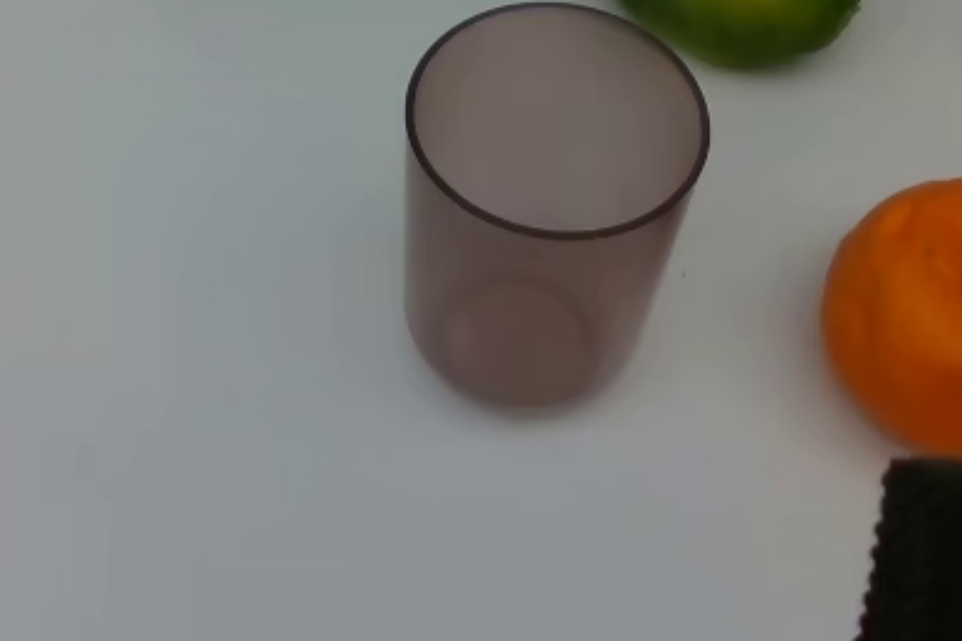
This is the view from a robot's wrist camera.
Straight-line distance, gripper fingertips to the cup (cm)? Return JSON.
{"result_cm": 24.2}
